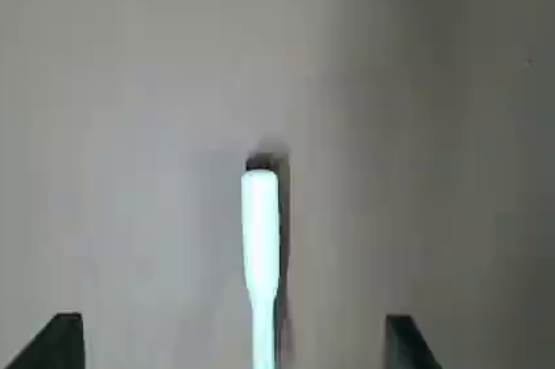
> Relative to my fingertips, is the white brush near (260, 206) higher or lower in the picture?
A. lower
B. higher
B
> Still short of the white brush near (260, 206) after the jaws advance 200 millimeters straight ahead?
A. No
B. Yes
B
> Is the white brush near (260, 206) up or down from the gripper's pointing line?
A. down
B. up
A
